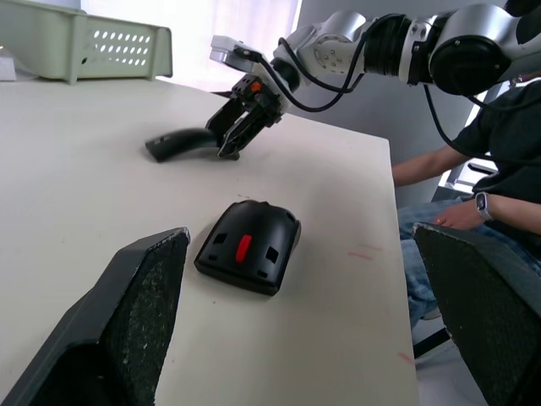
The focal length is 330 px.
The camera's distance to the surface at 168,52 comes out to 0.753 m.
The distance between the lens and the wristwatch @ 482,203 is 0.827 m.
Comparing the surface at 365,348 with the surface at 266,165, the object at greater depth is the surface at 266,165.
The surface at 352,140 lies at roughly 0.647 m from the camera.
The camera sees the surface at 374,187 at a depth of 0.440 m.
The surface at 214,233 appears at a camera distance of 0.233 m.
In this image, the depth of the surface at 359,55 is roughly 0.368 m.
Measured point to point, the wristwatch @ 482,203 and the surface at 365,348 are 0.796 m apart.
